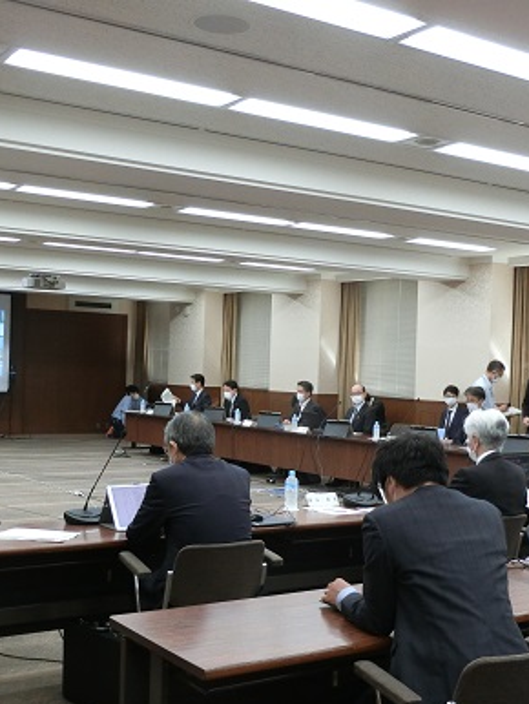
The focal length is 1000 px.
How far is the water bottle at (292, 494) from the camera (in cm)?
512.1
